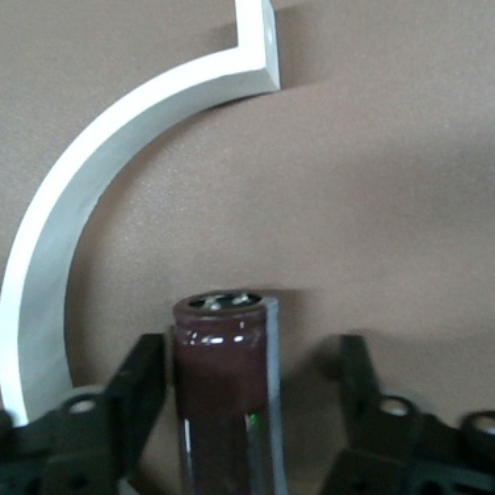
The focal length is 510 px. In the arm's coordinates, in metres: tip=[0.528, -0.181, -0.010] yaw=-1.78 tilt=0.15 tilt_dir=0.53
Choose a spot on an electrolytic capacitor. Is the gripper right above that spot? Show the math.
Electrolytic capacitor: pixel (227, 330)
Spot straight below the gripper: (250, 377)
Error right in the image ≈ 0.002 m
Error up in the image ≈ 0.027 m
Image right, in the arm's axes = (cos(yaw), sin(yaw)) = (cos(-1.78), sin(-1.78)) = (-0.208, -0.978)
Image up, in the arm's axes = (-sin(yaw), cos(yaw)) = (0.978, -0.208)
Move = error right * image right + error up * image up = 0.002 * (-0.208, -0.978) + 0.027 * (0.978, -0.208) = (0.026, -0.008) m
Goal = tip + move = (0.528, -0.181) + (0.026, -0.008) = (0.554, -0.189) m
Length of the move = sqrt(0.026^2 + (-0.008)^2) = 0.027 m
Lined up (within 0.02 m)? 0.027 >= 0.02, so no
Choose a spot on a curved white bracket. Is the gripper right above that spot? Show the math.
Curved white bracket: pixel (34, 377)
Spot straight below the gripper: (250, 377)
Error right in the image ≈ -0.060 m
Error up in the image ≈ 0.007 m
Image right, in the arm's axes = (cos(yaw), sin(yaw)) = (cos(-1.78), sin(-1.78)) = (-0.208, -0.978)
Image up, in the arm's axes = (-sin(yaw), cos(yaw)) = (0.978, -0.208)
Move = error right * image right + error up * image up = -0.060 * (-0.208, -0.978) + 0.007 * (0.978, -0.208) = (0.019, 0.057) m
Goal = tip + move = (0.528, -0.181) + (0.019, 0.057) = (0.547, -0.124) m
Length of the move = sqrt(0.019^2 + 0.057^2) = 0.060 m
Lined up (within 0.02 m)? 0.060 >= 0.02, so no
